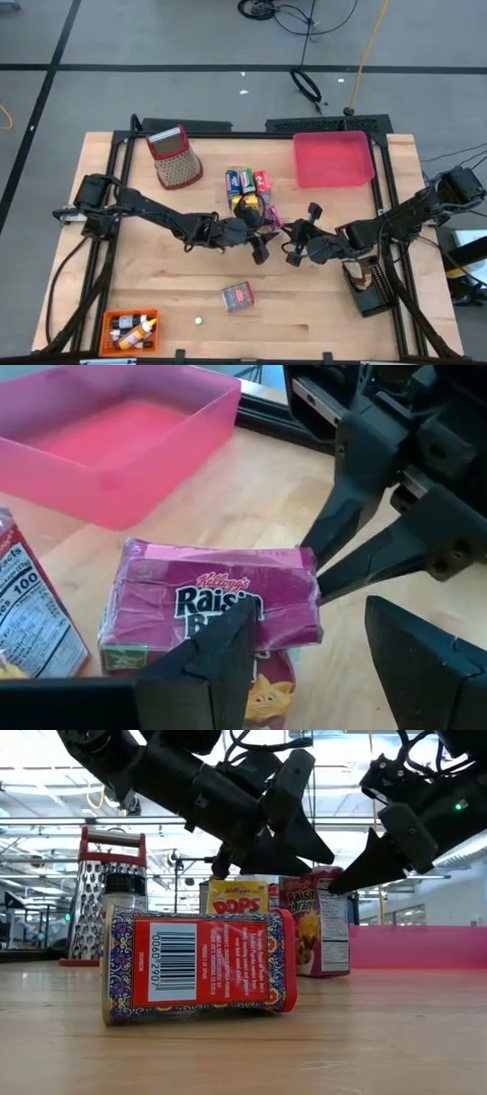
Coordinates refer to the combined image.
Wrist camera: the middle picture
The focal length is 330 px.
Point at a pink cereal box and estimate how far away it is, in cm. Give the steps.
Pixel: (218, 600)
Edge pixels: (106, 608), (315, 578)
Size in the image = sqrt((315 - 106)**2 + (608 - 578)**2) = 211 px
Actual size ~ 7.0 cm
Distance from the camera = focal length * actual size / size in the image = 330 * 7.0 / 211 = 10.9 cm
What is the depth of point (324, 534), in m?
0.136
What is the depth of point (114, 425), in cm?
42.0
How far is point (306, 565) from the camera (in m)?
0.121
